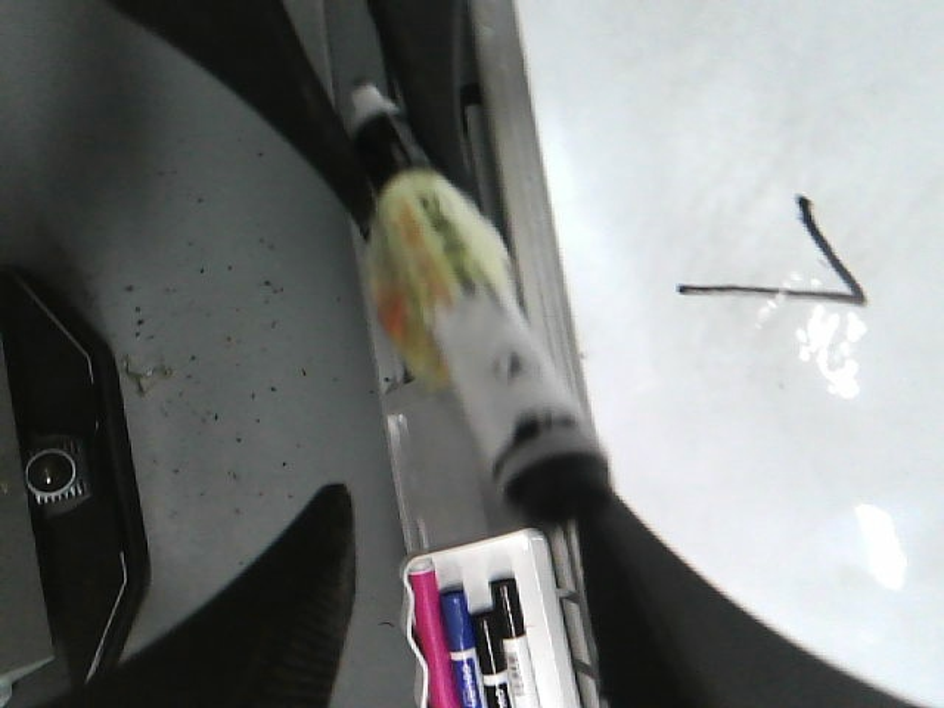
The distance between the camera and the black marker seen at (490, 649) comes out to 40.7 cm.
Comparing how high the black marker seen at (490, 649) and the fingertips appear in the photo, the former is lower.
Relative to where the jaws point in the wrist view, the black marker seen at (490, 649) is 23.5 cm down.
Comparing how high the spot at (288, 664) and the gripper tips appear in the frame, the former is lower.
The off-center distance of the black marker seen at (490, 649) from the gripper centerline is 1.0 cm right.
